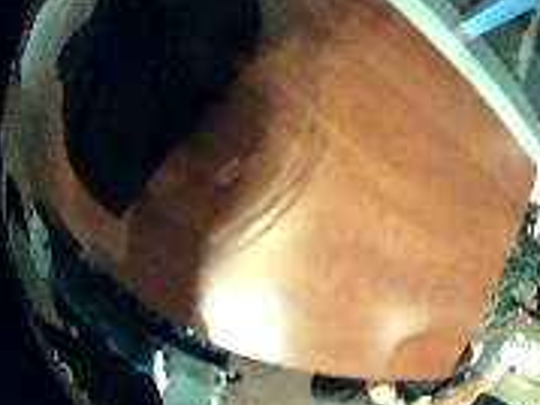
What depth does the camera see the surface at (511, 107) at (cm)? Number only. 47.5
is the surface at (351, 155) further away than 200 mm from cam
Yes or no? Yes.
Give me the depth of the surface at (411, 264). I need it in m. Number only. 0.329
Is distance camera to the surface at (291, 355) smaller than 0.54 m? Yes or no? Yes.
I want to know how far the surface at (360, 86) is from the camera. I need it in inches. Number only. 11.4
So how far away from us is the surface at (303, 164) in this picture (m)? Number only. 0.313
